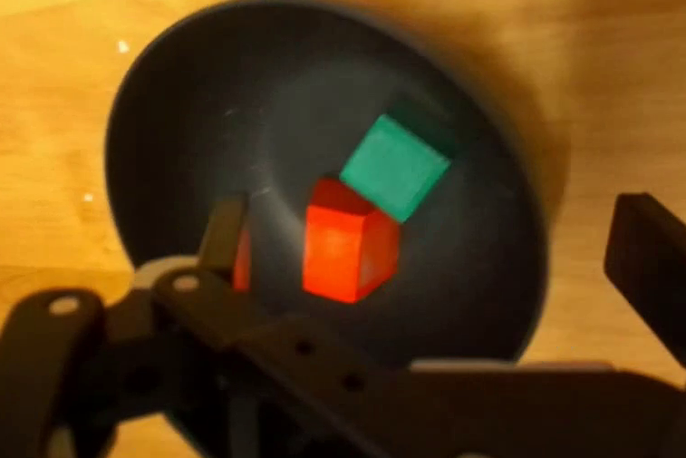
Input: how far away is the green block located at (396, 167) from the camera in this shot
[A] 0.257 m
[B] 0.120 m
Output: A
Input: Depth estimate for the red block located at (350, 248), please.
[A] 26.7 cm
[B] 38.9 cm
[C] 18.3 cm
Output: A
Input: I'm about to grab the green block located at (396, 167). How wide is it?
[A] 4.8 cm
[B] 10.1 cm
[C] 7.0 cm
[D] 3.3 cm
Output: D
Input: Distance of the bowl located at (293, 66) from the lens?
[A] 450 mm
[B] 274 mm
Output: B
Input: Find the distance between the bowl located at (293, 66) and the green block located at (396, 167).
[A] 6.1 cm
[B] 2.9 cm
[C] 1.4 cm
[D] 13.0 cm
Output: A
